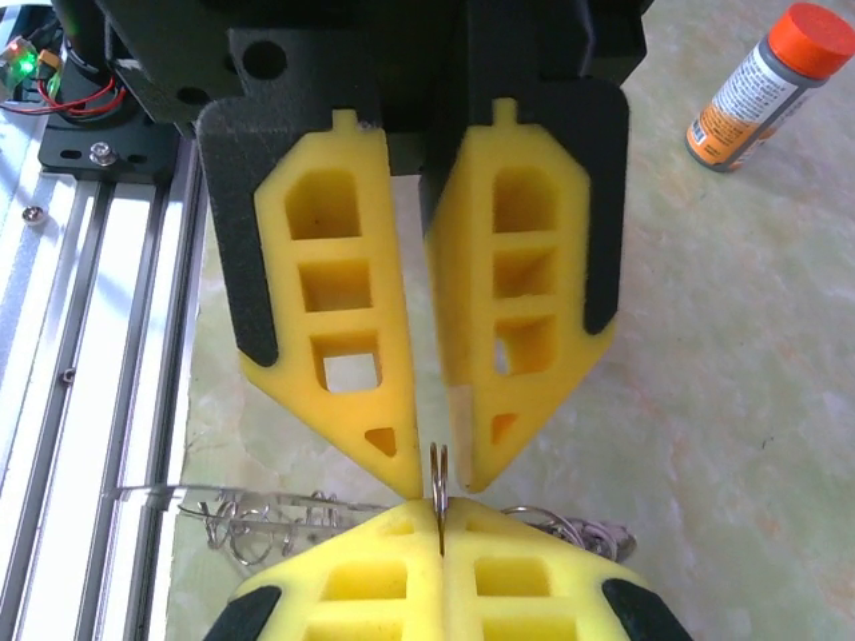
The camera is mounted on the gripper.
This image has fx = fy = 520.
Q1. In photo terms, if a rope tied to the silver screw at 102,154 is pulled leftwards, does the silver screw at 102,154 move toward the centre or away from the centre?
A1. away from the centre

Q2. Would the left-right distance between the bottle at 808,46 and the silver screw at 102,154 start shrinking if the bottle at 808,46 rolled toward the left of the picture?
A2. yes

